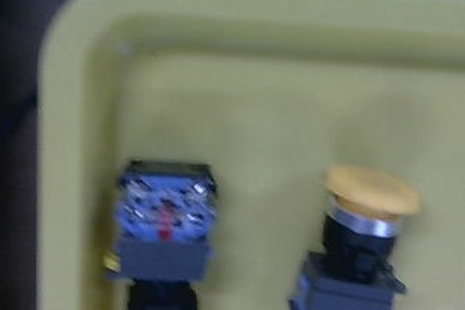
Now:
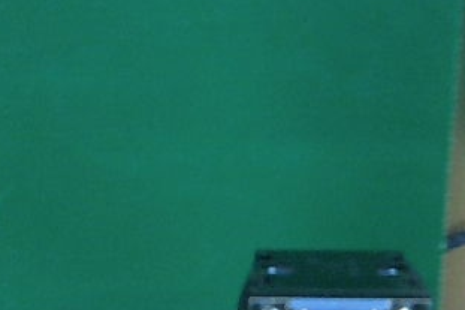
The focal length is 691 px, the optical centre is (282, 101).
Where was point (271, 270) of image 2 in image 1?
out of view
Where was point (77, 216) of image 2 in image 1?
out of view
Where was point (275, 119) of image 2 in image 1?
out of view
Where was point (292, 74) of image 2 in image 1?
out of view
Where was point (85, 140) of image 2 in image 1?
out of view
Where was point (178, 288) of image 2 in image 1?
out of view
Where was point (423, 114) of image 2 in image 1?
out of view
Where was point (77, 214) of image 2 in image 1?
out of view
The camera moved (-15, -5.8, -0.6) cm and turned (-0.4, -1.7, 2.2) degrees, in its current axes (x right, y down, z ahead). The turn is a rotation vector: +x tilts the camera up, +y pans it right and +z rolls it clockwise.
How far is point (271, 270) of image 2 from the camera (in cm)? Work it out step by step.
In image 1: out of view, so can't triangulate
Depth by eye ≈ 14.9 cm
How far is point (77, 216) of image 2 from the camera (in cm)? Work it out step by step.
In image 1: out of view, so can't triangulate
Depth by eye ≈ 18.7 cm
